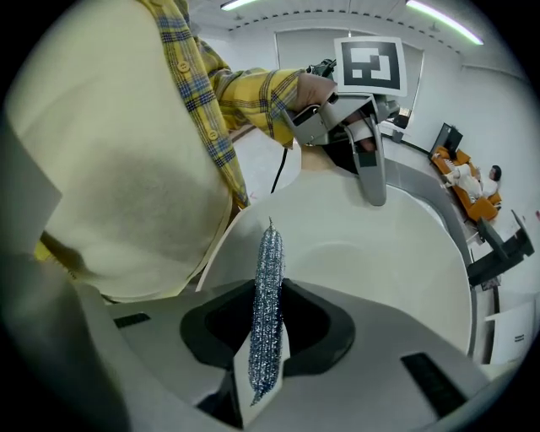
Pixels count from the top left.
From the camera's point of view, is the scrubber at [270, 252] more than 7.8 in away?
no

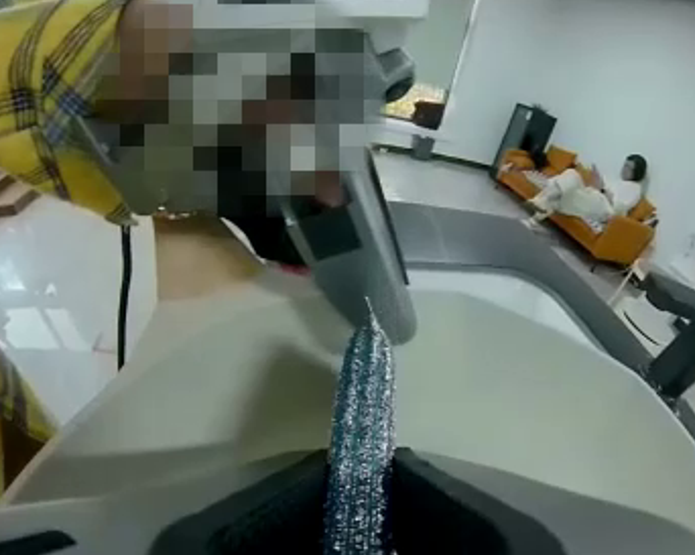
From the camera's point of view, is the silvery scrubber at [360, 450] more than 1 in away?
yes

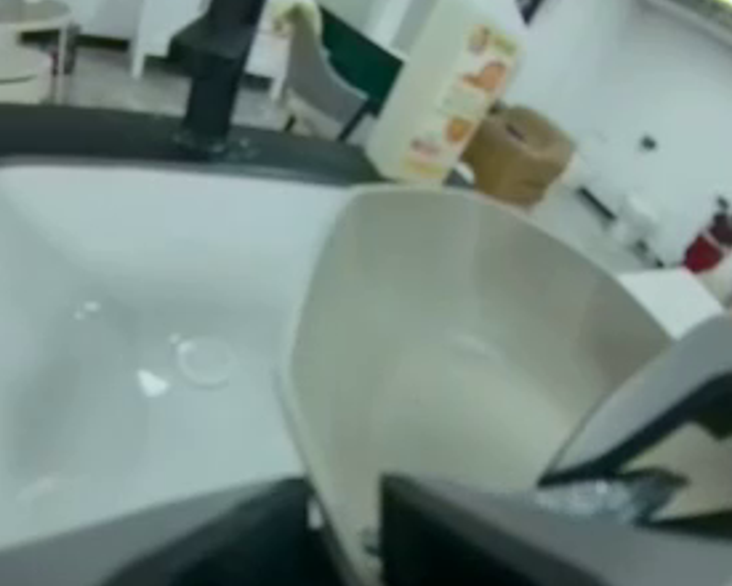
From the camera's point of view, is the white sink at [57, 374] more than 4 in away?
yes

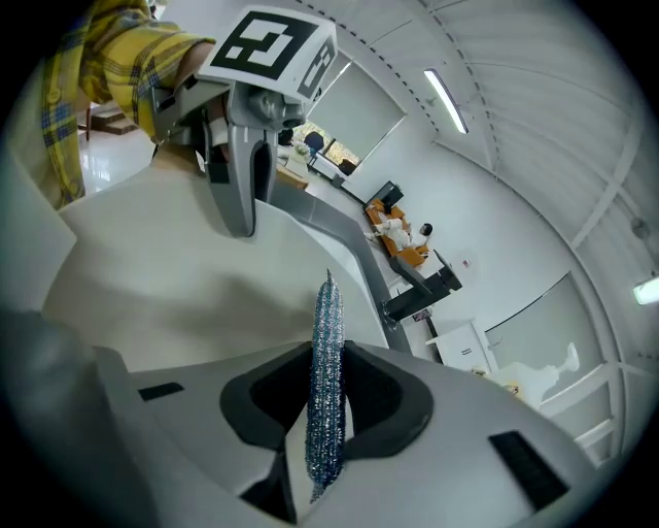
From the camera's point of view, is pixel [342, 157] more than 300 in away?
no

